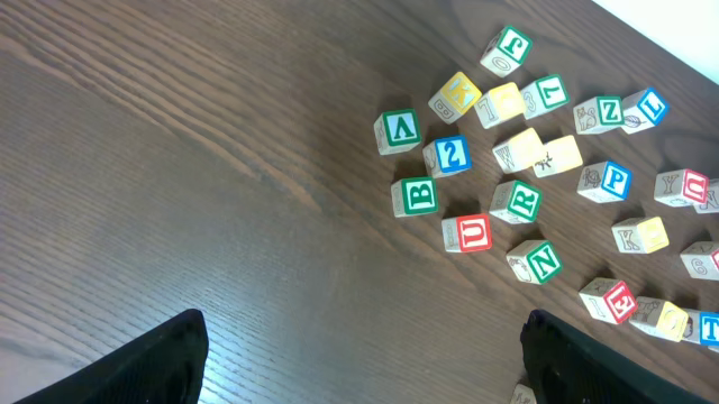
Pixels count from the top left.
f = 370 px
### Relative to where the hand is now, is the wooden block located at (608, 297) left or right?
right

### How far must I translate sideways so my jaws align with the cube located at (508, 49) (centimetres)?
right 13.6 centimetres

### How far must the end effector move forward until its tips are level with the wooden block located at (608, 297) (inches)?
~7.4 inches

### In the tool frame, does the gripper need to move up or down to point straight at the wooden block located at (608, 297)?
down

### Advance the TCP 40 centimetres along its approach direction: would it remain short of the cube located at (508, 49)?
no

